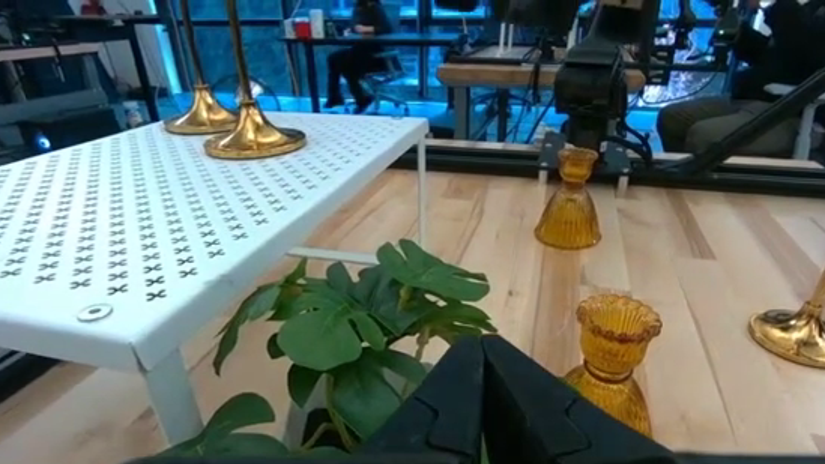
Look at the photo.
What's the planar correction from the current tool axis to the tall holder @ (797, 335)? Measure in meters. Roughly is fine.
Right: 0.25 meters / down: 0.11 meters.

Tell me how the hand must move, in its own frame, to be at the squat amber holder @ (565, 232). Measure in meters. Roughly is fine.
Right: 0.12 meters / down: 0.07 meters / forward: 0.40 meters.

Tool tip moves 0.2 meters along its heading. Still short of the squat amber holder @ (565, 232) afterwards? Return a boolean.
True

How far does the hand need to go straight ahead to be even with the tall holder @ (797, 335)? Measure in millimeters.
Roughly 222 millimeters.

